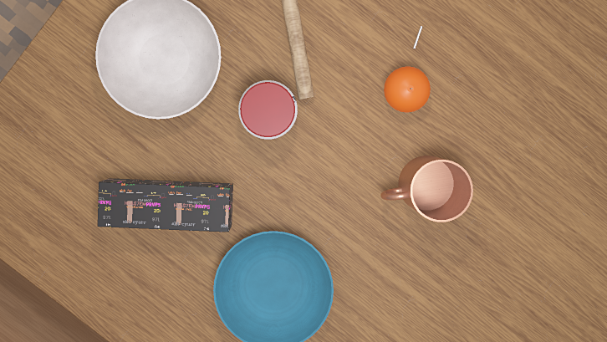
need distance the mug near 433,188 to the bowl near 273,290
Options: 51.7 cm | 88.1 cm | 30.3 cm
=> 30.3 cm
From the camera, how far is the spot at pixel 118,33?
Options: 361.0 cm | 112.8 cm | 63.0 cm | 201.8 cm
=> 112.8 cm
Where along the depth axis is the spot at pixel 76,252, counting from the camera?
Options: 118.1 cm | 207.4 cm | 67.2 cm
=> 118.1 cm
